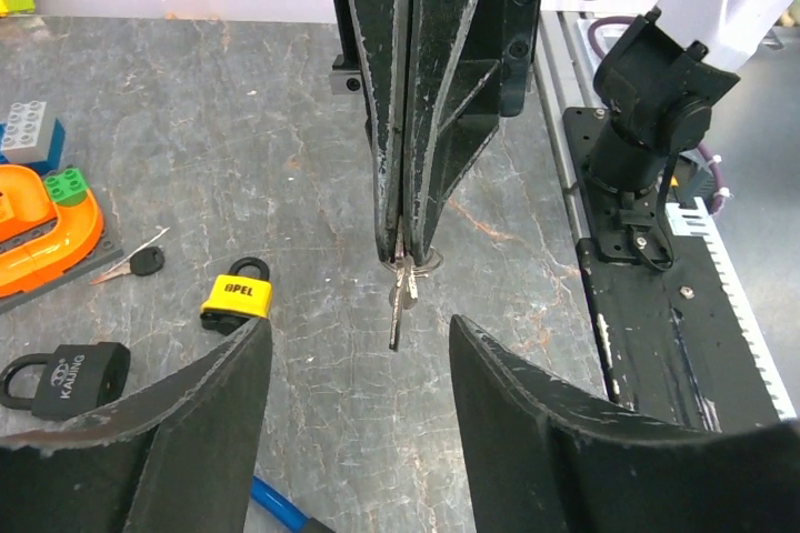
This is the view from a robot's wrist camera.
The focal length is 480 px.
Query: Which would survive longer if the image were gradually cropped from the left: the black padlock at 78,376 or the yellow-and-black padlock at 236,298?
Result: the yellow-and-black padlock
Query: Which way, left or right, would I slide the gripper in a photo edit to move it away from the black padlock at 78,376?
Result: right
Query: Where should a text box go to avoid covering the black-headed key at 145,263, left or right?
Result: right
